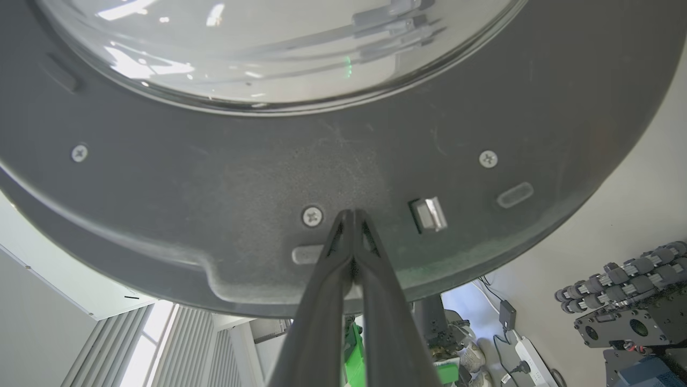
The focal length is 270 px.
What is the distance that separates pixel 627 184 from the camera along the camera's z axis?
391 mm

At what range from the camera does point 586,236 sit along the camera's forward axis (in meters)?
0.466
